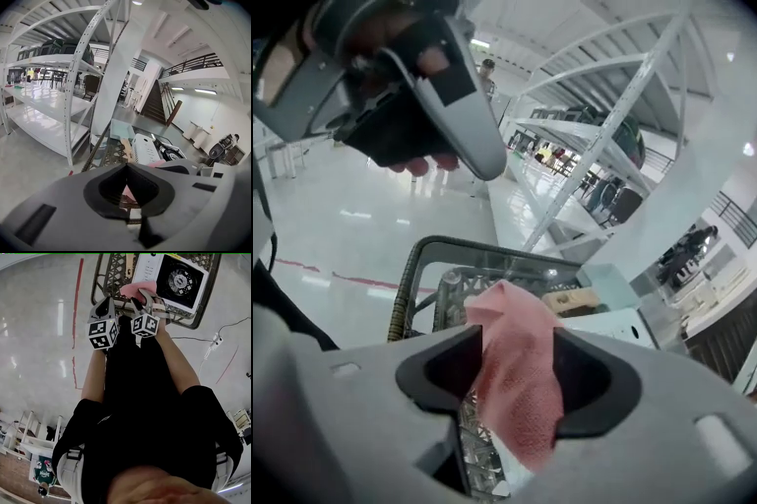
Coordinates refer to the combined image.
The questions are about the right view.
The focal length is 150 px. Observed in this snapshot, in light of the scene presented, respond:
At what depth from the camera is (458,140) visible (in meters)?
0.067

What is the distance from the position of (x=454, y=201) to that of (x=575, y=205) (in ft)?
4.140

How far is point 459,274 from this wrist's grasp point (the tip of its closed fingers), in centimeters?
14.7

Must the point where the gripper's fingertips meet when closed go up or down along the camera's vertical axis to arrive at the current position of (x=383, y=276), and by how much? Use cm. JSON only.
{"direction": "down", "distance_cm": 8.9}

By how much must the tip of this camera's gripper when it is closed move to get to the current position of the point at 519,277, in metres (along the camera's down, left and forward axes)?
(-0.004, -0.025, 0.178)

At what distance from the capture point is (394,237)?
993 mm

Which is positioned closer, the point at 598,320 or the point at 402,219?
the point at 598,320

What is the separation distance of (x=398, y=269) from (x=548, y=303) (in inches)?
39.50

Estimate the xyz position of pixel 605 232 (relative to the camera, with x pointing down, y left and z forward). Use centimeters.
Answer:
(-12.0, -61.0, 77.8)

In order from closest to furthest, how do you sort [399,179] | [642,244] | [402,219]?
[642,244] < [402,219] < [399,179]

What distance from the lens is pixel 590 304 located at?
0.714 ft

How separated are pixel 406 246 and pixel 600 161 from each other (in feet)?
5.448

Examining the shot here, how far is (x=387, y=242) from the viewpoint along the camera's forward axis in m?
0.940

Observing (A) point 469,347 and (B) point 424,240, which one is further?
(B) point 424,240

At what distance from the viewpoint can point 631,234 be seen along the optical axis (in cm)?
63.7

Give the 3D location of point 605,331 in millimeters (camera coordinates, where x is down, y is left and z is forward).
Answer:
(94, -117, 139)

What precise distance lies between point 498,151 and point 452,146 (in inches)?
1.08

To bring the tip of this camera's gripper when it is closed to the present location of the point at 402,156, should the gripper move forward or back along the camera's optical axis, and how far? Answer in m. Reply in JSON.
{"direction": "back", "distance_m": 0.025}

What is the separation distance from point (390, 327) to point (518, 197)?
82.47 inches

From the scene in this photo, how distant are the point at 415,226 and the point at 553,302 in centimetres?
131.2

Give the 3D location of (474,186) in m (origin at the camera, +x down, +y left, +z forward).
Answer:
(-0.853, 0.400, 1.841)

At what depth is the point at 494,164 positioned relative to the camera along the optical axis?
0.088 metres

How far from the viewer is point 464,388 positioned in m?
0.076

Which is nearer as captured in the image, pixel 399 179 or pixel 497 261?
pixel 497 261

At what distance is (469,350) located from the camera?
8.5 centimetres

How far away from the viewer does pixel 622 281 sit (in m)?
0.384

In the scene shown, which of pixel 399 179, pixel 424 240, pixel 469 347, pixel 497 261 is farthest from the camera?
pixel 399 179
